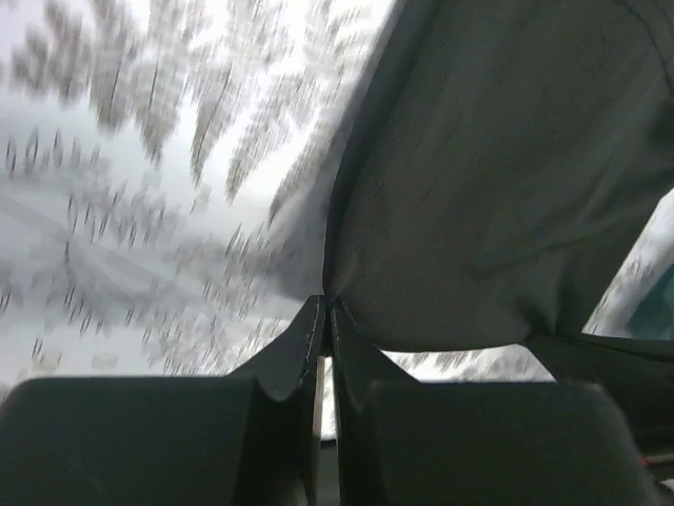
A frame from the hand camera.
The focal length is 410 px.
The spot at <393, 186> is how far from the camera? (Unit: cm) Return JSON.

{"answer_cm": 16.2}

How far do you reckon the spot at <393, 186> is from the spot at <399, 326>? (Unit: cm) Return JSON.

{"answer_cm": 7.7}

how far away is the spot at <399, 326> from the camera in this shot
(Unit: cm) Return JSON.

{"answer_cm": 20.6}

At what distance from the camera does the spot at <201, 349> appear? (Unit: cm) Return JSON.

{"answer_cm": 16.6}

Find the distance between the spot at <74, 259> and the camera. (Unit: cm) Return JSON.

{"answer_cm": 12.3}

Please report the distance between the lens and the spot at <536, 76>. (Unit: cm) Return JSON.

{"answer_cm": 16.9}

How much distance separates the camera from the spot at <250, 264>? (Unit: cm) Return JSON.

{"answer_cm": 15.4}

what depth is the spot at <26, 194> at
(Unit: cm) Return JSON.

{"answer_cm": 10.8}

